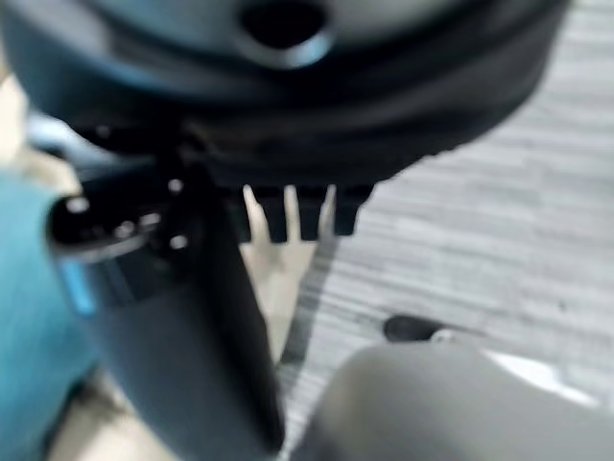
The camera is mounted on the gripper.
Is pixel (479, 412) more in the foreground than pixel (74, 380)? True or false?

True.

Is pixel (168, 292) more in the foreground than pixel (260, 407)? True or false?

True.

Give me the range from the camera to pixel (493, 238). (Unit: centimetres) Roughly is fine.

58 centimetres.

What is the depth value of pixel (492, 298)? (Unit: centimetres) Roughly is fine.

55 centimetres.

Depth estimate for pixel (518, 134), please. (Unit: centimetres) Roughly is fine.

62 centimetres.

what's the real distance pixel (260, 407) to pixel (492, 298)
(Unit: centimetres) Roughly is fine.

60 centimetres.

